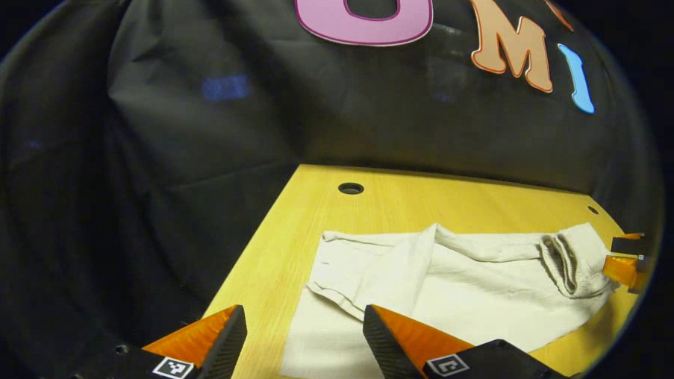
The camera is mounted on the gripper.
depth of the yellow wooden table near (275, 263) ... 27.0 cm.
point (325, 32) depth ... 38.4 cm.
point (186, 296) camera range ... 56.1 cm.
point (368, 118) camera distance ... 50.2 cm.
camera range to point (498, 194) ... 49.4 cm.
